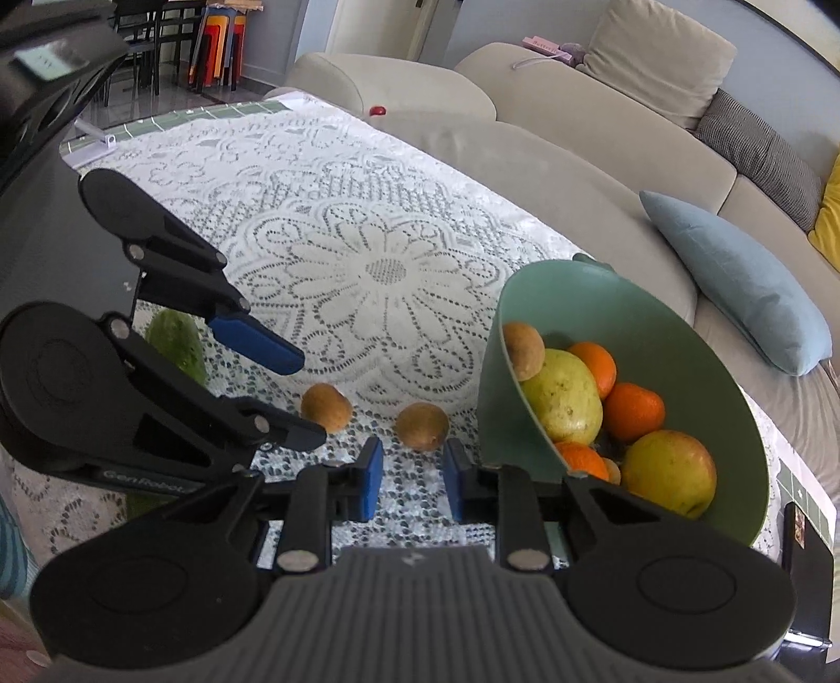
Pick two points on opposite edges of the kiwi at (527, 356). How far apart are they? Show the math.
Real size ≈ 2.6 cm
Edge pixels: (518, 321), (533, 377)
Apparent size = √((533 - 518)² + (377 - 321)²) = 58 px
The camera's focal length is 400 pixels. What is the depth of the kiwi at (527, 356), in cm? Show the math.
Distance = focal length · real size / apparent size = 400 · 2.6 / 58 = 17.9 cm
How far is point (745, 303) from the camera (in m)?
0.464
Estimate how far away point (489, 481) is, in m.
0.103
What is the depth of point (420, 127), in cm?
66.6
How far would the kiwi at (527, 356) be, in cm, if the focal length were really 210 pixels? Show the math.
Distance = focal length · real size / apparent size = 210 · 2.6 / 58 = 9.4 cm
